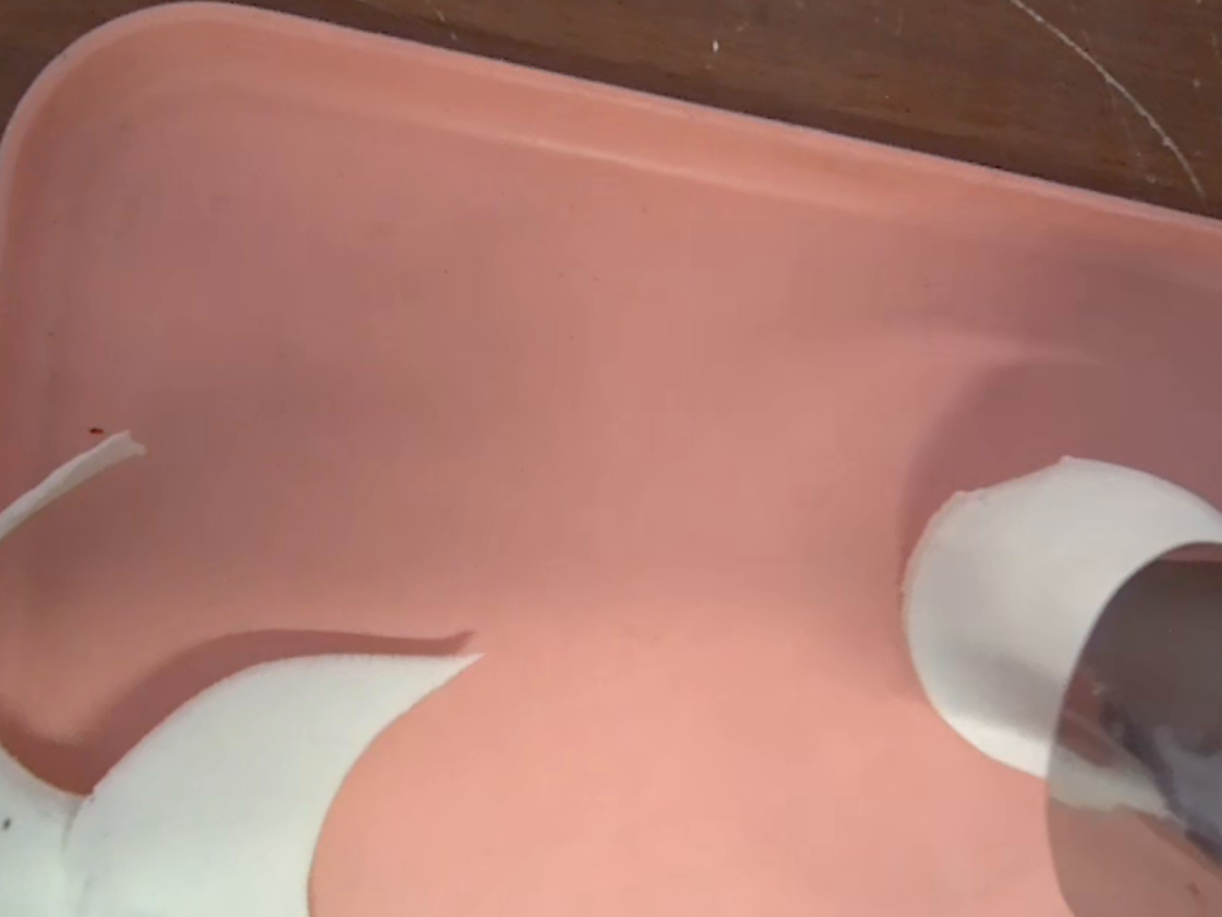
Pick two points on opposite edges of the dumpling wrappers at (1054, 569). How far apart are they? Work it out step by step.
Actual size ≈ 6.0 cm
Edge pixels: (935, 711), (1139, 470)
Size in pixels = √((1139 − 935)² + (711 − 470)²) = 316 px
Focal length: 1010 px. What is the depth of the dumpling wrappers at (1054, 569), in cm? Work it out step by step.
Distance from the camera = focal length × actual size ÷ size in pixels = 1010 × 6.0 ÷ 316 = 19.2 cm
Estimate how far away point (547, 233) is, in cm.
19.7
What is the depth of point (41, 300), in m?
0.171
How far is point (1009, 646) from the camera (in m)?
0.188
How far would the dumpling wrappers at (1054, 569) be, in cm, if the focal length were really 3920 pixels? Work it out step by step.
Distance from the camera = focal length × actual size ÷ size in pixels = 3920 × 6.0 ÷ 316 = 74.4 cm
